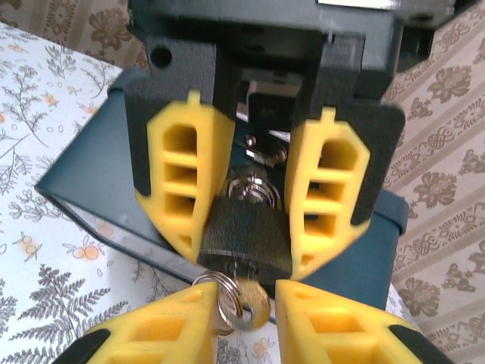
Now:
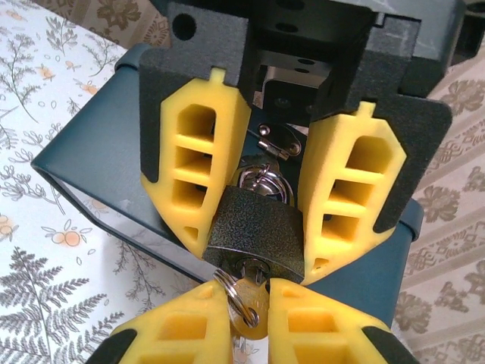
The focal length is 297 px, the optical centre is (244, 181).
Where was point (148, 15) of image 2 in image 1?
hidden
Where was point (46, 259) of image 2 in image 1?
[70, 273]
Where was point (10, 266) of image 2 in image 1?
[39, 282]
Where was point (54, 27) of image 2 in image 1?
[53, 55]
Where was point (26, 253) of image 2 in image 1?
[51, 269]
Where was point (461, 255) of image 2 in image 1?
[463, 236]
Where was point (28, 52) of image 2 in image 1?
[32, 82]
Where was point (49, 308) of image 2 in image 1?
[77, 318]
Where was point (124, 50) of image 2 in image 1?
[120, 70]
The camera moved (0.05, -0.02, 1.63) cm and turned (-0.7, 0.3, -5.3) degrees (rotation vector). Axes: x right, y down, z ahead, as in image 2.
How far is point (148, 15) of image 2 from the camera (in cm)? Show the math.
In image 1: hidden, so can't triangulate
Depth ≈ 49.2 cm
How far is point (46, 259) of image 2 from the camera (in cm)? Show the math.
In image 1: (70, 273)
Lens distortion: small
With the camera's turn undone = (70, 273) rotated by (0.7, -0.3, 5.3) degrees = (61, 253)
Parallax in x = 61 - 46 = 15 px
Pixels from centre = 61 - 244 = -183 px
Depth = (focal length * move right - pixels from centre * move ahead) / parallax = (297 * 0.05 - (-183) * 1.63) / 15 = (14.85 - (-298.29)) / 15 = 313.14 / 15 = 20.9 cm
